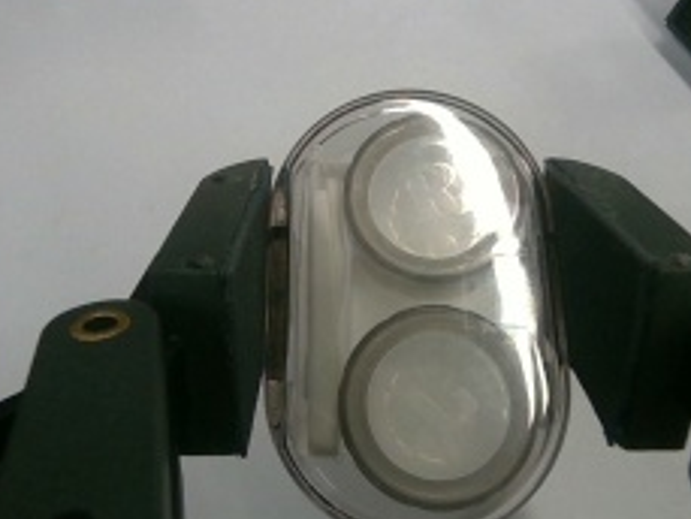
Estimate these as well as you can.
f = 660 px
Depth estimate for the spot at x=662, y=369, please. Close to 3.0 inches.
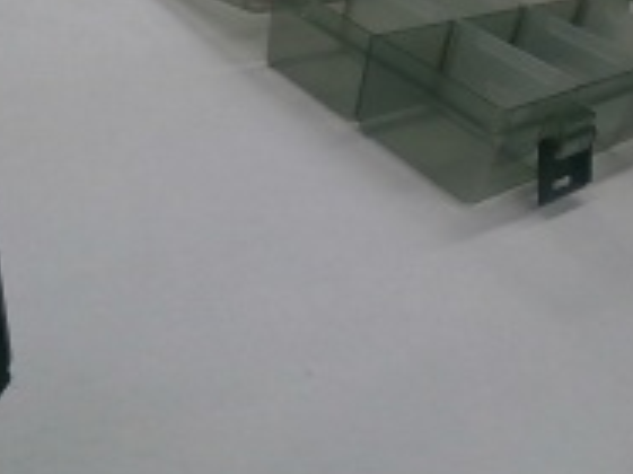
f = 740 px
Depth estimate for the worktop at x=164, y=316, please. Close to 8.0 inches.
